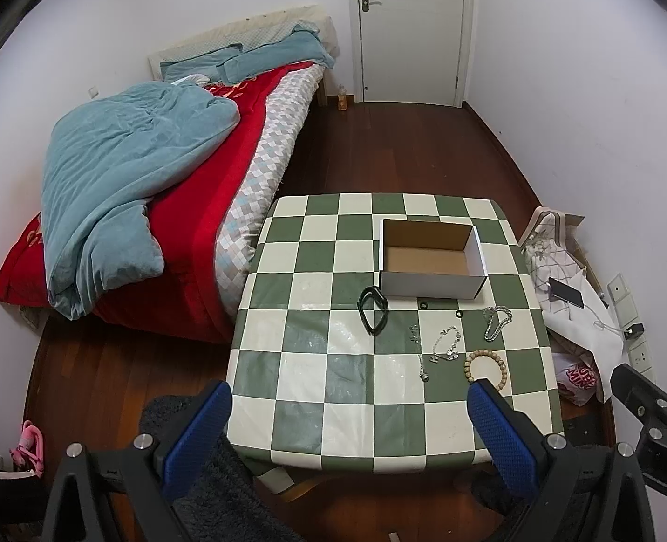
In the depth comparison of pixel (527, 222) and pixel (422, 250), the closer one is pixel (422, 250).
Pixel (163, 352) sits 97 cm from the camera.
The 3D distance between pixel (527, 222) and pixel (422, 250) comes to 106 cm.
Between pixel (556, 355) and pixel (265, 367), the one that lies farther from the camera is pixel (556, 355).
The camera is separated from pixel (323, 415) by 39 cm.
